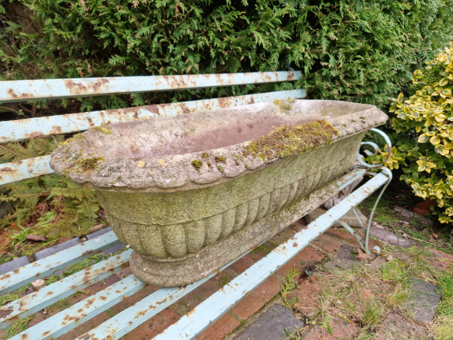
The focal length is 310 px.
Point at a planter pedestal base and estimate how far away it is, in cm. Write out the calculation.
Location: (227, 245)
Endpoints: (143, 281), (337, 192)
Apparent span = sqrt((337 - 143)**2 + (281 - 192)**2) = 213 px
Physical span ~ 54.4 cm
Depth = focal length * physical span / apparent span = 310 * 54.4 / 213 = 79.2 cm
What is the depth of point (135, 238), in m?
0.658
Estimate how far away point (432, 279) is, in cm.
106.6
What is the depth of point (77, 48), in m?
1.121
